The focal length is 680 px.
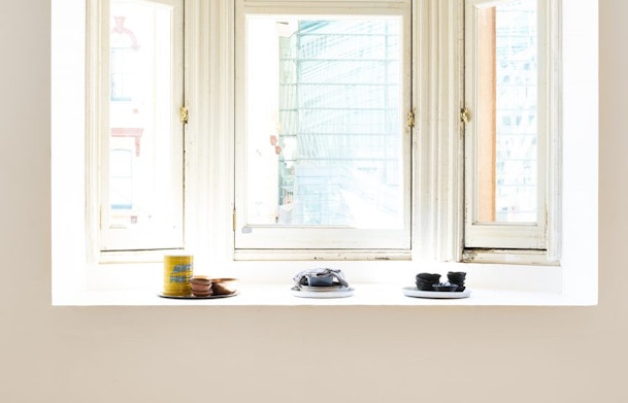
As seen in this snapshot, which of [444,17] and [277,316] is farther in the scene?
[444,17]

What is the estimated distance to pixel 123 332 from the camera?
2.16 m

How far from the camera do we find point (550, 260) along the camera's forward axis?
247 centimetres

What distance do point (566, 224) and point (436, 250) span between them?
498 mm

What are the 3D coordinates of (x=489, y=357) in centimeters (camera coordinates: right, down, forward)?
(56, 50, 215)

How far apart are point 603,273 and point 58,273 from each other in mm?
1771

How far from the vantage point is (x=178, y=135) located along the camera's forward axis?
263 cm

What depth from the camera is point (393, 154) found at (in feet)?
8.79

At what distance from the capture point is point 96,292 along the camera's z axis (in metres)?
2.47

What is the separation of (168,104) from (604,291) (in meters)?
1.70

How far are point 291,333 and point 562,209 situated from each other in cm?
108

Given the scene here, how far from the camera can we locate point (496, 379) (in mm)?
2151

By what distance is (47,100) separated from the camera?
85.9 inches

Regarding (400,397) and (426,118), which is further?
(426,118)

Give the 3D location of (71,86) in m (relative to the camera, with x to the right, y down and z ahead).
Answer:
(-0.84, -0.40, 2.38)

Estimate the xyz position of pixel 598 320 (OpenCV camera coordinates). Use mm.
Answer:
(909, 379, 2148)

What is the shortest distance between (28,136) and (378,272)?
4.43ft

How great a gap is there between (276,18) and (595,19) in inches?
46.5

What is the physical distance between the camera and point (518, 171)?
2.54m

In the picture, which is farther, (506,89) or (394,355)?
(506,89)

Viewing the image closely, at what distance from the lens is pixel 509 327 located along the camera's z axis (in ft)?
7.08
